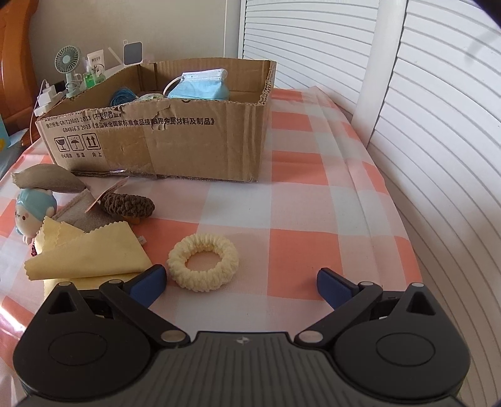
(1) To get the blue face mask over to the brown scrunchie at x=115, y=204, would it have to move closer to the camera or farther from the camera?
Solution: Closer.
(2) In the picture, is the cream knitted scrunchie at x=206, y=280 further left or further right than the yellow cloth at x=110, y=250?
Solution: Right.
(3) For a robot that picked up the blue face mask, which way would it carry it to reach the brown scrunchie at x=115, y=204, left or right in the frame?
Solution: Left.
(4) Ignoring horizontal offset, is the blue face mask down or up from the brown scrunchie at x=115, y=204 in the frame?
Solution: Up.
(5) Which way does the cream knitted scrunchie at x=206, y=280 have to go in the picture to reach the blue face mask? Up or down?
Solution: Up.
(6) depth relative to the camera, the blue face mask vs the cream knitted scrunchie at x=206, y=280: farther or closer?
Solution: Farther.
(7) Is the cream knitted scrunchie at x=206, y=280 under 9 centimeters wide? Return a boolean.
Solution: True
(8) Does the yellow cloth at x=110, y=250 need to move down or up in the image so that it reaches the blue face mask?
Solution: Up.
